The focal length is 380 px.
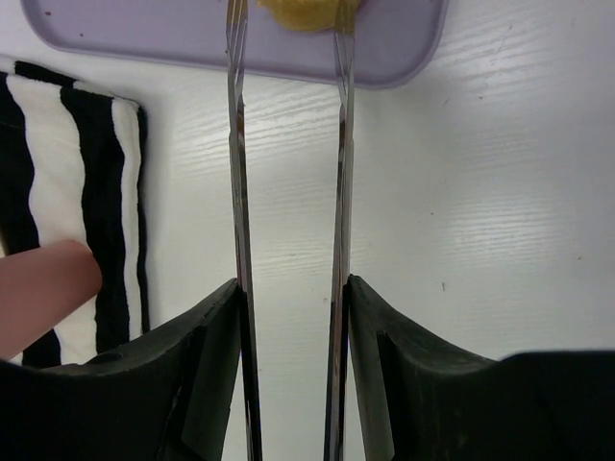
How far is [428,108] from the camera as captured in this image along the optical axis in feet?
0.762

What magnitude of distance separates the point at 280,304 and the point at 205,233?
0.086m

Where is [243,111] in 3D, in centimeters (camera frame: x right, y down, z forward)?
(-4.7, -8.6, 26.9)

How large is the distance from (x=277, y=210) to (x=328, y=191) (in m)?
0.043

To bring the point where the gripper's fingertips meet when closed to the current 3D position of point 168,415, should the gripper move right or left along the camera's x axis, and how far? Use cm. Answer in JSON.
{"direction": "left", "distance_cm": 2.1}

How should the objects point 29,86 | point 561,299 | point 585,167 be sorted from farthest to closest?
point 29,86 > point 561,299 > point 585,167

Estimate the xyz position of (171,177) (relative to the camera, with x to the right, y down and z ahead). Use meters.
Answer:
(-0.112, -0.046, 0.307)

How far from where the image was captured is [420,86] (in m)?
0.230

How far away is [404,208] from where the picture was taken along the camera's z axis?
0.257 metres

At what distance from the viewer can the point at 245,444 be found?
0.392m

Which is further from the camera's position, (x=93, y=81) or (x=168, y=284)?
(x=168, y=284)

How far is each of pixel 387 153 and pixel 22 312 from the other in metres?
0.288

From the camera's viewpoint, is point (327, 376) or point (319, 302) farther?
point (327, 376)

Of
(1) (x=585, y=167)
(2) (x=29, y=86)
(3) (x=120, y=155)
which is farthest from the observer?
(2) (x=29, y=86)

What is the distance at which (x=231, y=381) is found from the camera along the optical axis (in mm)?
121

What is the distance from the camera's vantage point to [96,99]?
0.275 metres

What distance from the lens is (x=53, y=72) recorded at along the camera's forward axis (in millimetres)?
301

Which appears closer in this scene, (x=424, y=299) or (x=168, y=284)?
(x=424, y=299)

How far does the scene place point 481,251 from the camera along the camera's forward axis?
0.822ft

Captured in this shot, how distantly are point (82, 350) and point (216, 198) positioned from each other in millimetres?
261

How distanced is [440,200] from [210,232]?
0.181m

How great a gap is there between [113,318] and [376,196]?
274 mm

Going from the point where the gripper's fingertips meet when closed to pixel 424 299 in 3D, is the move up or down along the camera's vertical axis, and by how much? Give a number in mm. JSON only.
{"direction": "down", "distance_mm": 29}

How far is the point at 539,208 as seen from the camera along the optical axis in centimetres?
23.2

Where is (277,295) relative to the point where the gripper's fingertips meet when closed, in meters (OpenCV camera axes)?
(-0.021, 0.032, 0.165)

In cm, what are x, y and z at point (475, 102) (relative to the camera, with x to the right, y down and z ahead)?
(9.8, -7.8, 22.4)

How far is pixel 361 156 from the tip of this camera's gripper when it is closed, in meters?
0.133
